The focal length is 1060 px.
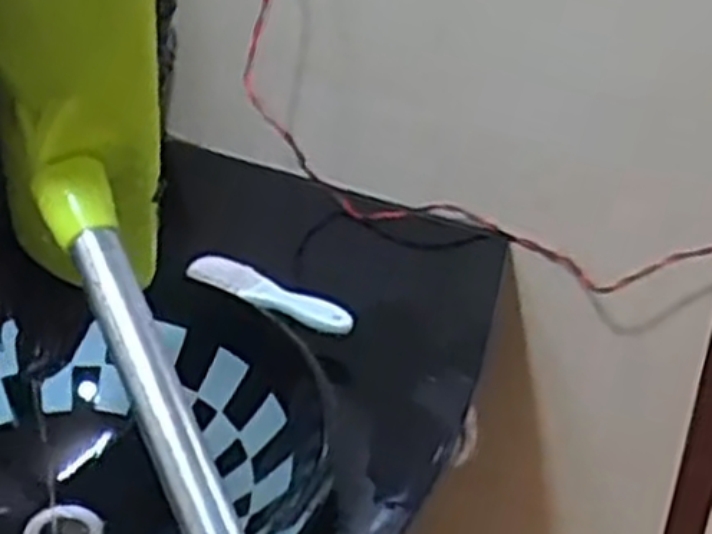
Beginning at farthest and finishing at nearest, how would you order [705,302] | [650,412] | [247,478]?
[650,412], [705,302], [247,478]

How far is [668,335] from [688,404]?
0.100 m

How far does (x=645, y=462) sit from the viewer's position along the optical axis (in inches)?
46.11

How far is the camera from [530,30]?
1.266 m

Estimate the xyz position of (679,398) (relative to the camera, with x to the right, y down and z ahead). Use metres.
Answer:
(0.328, 0.134, 1.112)

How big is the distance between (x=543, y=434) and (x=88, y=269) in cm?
77.2

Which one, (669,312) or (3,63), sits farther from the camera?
(669,312)

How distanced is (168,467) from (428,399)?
41.8 cm

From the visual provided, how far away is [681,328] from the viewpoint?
3.452 feet

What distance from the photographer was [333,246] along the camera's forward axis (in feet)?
3.514

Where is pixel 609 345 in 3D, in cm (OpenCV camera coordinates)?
(25.0, 7.8, 107.9)

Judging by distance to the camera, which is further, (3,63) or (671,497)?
(671,497)

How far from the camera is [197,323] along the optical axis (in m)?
0.890

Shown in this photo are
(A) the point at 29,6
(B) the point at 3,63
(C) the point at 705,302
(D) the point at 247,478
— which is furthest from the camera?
(C) the point at 705,302

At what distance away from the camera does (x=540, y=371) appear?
112.0 cm

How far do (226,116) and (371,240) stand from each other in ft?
0.777

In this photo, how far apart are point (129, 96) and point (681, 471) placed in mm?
876

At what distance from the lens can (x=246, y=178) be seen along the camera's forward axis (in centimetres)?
120.9

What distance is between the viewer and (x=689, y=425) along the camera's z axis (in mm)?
1136

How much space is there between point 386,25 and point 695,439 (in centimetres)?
55.9

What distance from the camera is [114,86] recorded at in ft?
1.560

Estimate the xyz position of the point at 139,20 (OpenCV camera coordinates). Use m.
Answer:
(-0.090, -0.102, 0.439)

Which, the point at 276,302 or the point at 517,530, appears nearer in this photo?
the point at 276,302
